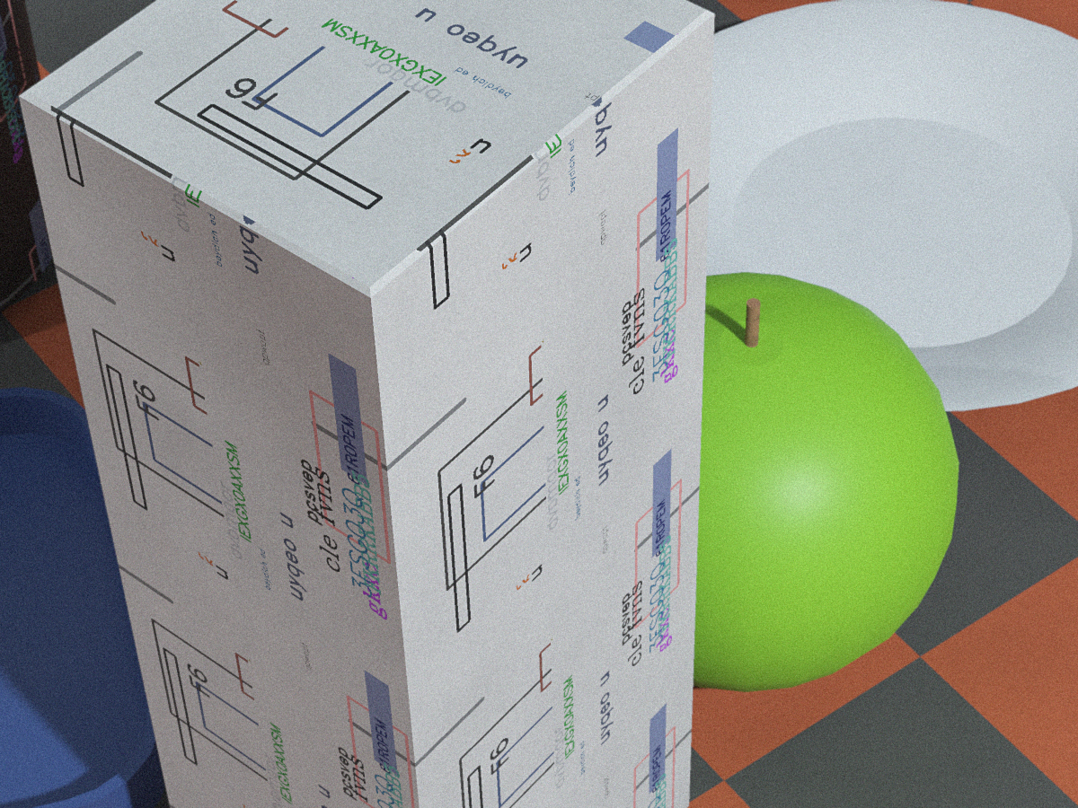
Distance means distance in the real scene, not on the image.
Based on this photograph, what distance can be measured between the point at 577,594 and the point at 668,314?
0.050 metres

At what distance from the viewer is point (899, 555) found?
1.592 feet

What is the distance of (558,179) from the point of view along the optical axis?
35.5 cm

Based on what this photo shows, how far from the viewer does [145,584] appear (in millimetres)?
429

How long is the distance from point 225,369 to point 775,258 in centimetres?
25.9

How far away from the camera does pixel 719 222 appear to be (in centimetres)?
61.2

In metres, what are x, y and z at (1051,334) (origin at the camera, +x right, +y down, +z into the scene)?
(0.112, -0.015, 0.578)

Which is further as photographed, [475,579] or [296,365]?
[475,579]

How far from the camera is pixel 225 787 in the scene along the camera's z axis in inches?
18.01

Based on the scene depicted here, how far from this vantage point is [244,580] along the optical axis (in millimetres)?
403

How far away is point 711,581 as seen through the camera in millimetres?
478

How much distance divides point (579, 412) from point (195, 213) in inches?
2.87

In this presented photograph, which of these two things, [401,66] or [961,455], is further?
[961,455]

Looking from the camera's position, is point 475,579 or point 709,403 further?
point 709,403

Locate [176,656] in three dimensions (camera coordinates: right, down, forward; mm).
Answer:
(-60, 42, 438)

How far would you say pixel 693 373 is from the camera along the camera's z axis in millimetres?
418

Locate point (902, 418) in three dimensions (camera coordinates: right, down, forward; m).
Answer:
(0.067, 0.003, 0.486)

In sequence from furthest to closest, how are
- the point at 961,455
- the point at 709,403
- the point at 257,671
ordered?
the point at 961,455
the point at 709,403
the point at 257,671

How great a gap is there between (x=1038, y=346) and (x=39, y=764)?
22.9 centimetres

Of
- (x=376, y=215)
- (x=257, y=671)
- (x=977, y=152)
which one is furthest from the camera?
(x=977, y=152)

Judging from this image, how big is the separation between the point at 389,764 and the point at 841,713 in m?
0.140

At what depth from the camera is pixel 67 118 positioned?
35.5 centimetres

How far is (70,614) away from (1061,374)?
213 millimetres
